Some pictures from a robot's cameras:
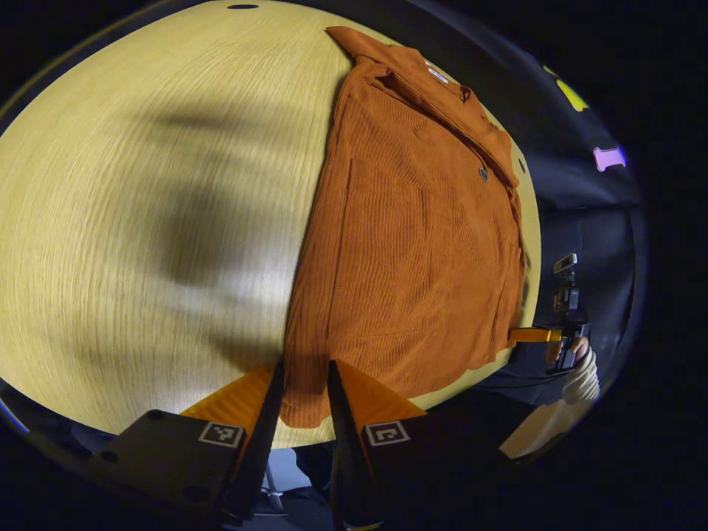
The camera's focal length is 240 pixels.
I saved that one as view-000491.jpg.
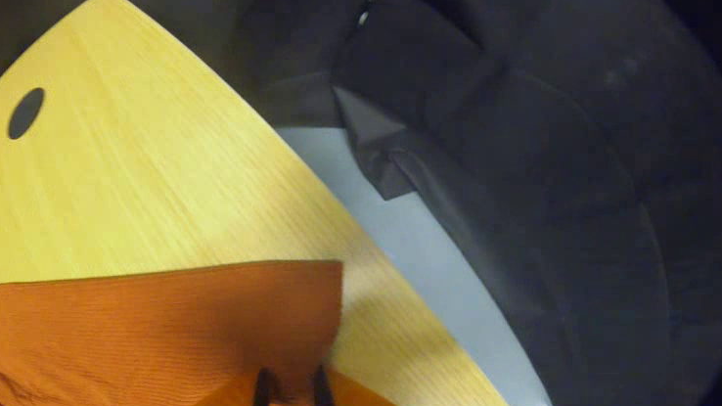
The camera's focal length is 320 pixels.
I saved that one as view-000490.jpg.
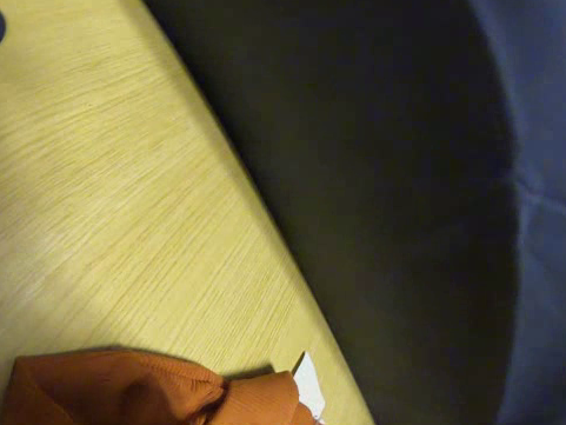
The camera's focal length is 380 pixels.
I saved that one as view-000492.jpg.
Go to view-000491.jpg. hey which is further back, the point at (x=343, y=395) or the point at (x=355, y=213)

the point at (x=355, y=213)

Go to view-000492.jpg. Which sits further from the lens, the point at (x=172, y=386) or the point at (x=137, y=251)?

the point at (x=137, y=251)

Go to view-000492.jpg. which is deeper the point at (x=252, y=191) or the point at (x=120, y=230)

the point at (x=252, y=191)

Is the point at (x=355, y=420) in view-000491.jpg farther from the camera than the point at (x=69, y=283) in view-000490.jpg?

no

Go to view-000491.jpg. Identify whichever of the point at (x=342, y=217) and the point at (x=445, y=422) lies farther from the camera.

the point at (x=342, y=217)

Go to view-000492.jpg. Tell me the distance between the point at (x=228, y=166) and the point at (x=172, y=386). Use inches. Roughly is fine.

7 inches

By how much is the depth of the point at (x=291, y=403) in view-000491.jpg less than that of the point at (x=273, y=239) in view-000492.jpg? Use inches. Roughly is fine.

6 inches

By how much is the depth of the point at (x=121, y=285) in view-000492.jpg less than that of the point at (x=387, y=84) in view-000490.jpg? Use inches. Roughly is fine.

22 inches

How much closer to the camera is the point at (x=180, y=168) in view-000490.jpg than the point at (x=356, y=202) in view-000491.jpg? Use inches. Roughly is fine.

1 inch

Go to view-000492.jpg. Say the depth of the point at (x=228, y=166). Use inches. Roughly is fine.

10 inches

